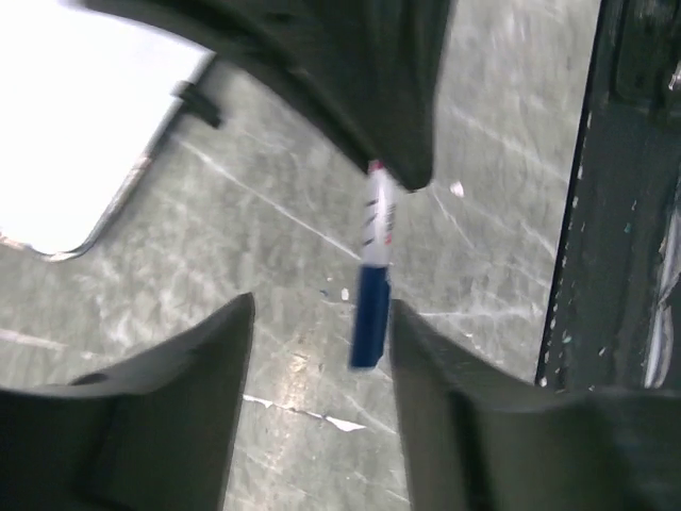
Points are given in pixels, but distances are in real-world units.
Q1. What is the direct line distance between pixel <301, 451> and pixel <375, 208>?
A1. 0.201 m

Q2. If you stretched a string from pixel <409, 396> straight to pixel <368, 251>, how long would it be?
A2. 0.062 m

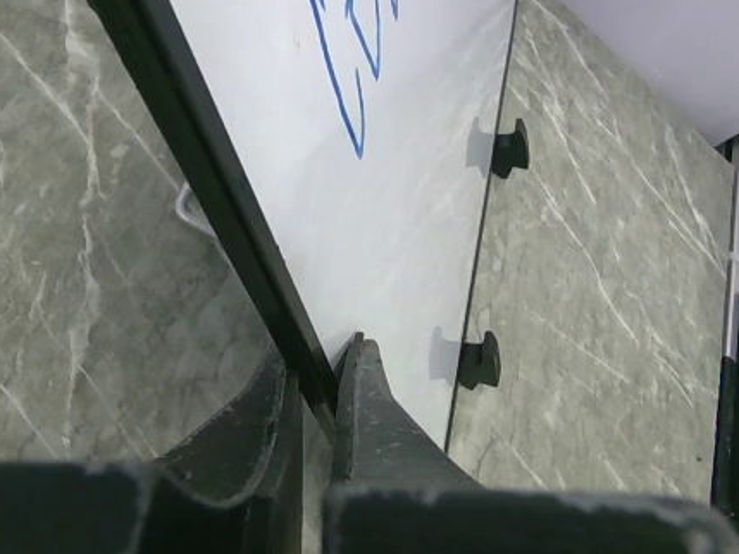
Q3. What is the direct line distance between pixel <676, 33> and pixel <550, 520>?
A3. 0.636 m

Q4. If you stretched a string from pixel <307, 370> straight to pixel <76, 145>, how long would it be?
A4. 0.214 m

